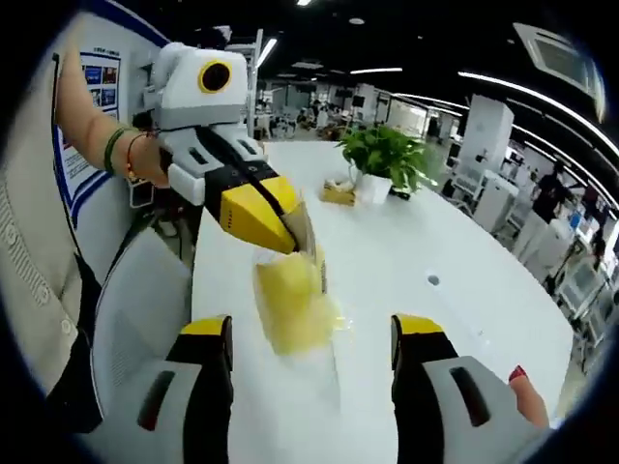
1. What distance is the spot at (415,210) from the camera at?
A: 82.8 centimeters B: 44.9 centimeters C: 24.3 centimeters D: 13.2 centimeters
A: 82.8 centimeters
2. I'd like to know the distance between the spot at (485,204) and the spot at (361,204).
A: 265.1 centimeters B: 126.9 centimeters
A: 265.1 centimeters
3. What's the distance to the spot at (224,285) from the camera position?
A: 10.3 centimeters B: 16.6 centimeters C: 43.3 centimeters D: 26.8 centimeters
C: 43.3 centimeters
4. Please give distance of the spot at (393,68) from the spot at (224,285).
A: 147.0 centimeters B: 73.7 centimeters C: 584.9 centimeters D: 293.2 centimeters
C: 584.9 centimeters
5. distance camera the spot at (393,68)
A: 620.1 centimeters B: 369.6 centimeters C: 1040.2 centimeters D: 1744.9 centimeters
B: 369.6 centimeters
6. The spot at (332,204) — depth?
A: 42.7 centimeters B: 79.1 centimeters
B: 79.1 centimeters
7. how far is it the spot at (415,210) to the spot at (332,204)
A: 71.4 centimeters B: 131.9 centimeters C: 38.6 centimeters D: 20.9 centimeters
C: 38.6 centimeters
